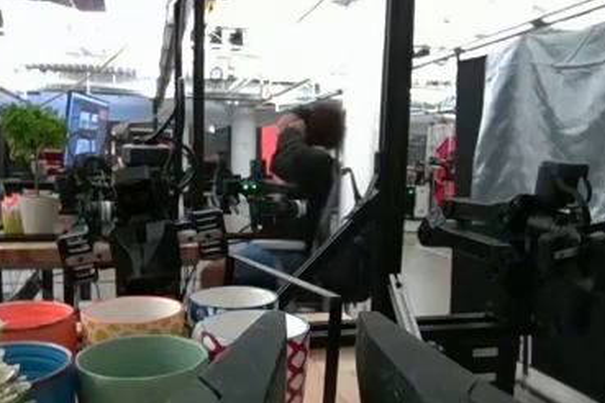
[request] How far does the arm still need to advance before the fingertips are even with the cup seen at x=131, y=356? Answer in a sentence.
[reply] For the fingertips to be even with the cup seen at x=131, y=356, the arm must advance 22.2 cm.
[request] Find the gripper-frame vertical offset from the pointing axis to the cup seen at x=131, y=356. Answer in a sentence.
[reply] The TCP, moving up or down in the tool frame to center on the cup seen at x=131, y=356, needs to go 14.3 cm down.
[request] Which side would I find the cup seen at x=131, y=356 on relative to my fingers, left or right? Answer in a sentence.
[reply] Aligning the TCP with the cup seen at x=131, y=356 requires a shift to the left.
